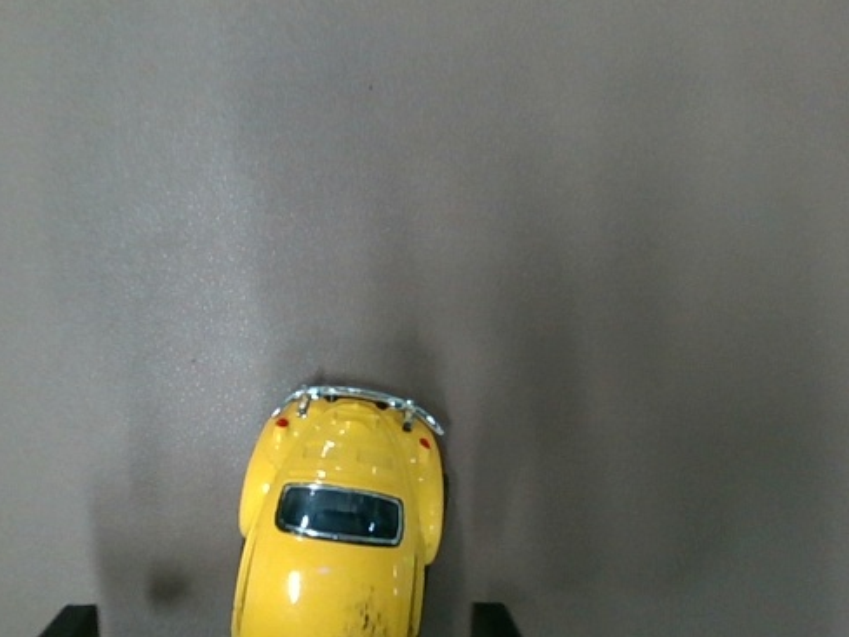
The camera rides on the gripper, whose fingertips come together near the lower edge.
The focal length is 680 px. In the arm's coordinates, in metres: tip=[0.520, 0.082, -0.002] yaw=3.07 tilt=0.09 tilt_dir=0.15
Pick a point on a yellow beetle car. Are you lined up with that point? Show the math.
Yellow beetle car: at (341, 507)
Where the gripper would land: (286, 621)
Offset right in the image ≈ 0.016 m
Offset up in the image ≈ 0.037 m
Image right, in the arm's axes = (cos(yaw), sin(yaw)) = (cos(3.07), sin(3.07)) = (-0.997, 0.072)
Image up, in the arm's axes = (-sin(yaw), cos(yaw)) = (-0.072, -0.997)
Move = offset right · image right + offset up · image up = 0.016 · (-0.997, 0.072) + 0.037 · (-0.072, -0.997) = (-0.019, -0.036) m
New position = tip + move = (0.520, 0.082) + (-0.019, -0.036) = (0.501, 0.046) m
Length of the move = √((-0.019)² + (-0.036)²) = 0.041 m
Lined up (within 0.02 m)? 0.041 ≥ 0.02, so no
